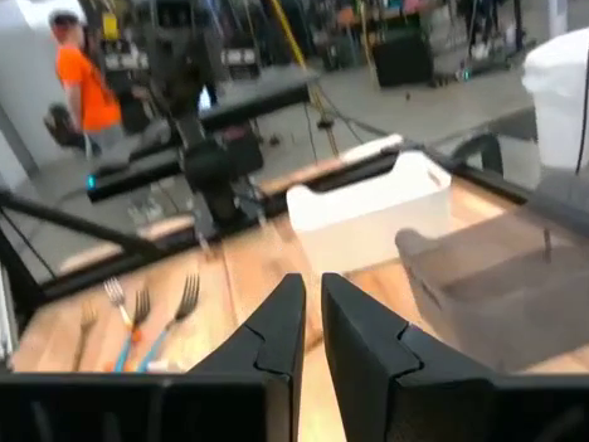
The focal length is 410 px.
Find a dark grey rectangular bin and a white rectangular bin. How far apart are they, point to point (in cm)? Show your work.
Dark grey rectangular bin: pixel (515, 280), depth ≈ 40.8 cm
White rectangular bin: pixel (347, 221), depth ≈ 46.9 cm
Offset in the image plane ≈ 16.9 cm
Depth offset = 46.9 − 40.8 = 6.1 cm
Total distance = √(offset in the image plane² + depth offset²) = √(16.9² + 6.1²) = 18.0 cm
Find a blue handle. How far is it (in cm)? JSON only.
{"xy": [162, 335], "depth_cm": 51.0}
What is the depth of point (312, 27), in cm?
530.5
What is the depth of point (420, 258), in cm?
40.7
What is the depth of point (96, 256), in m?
0.78
